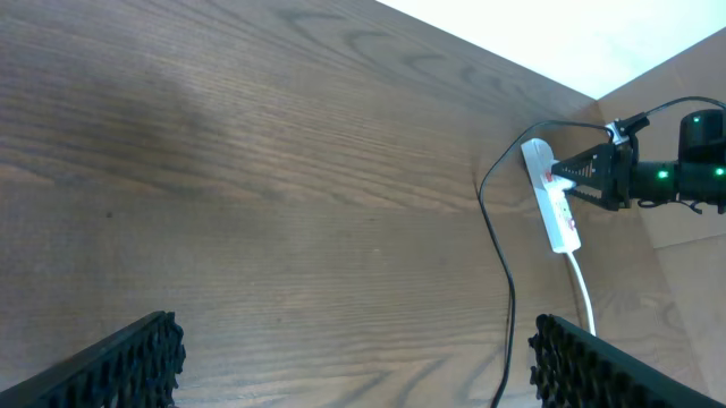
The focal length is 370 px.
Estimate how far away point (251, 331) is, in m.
0.32
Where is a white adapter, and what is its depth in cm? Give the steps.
Pixel: (550, 186)
Edge pixels: (540, 140), (573, 249)
Apparent size = sqrt((573 - 540)^2 + (249 - 140)^2) = 114 px
True size ≈ 20.2 cm
Distance = focal length * true size / apparent size = 370 * 20.2 / 114 = 65.6 cm
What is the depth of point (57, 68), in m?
0.30
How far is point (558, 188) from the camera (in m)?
0.64
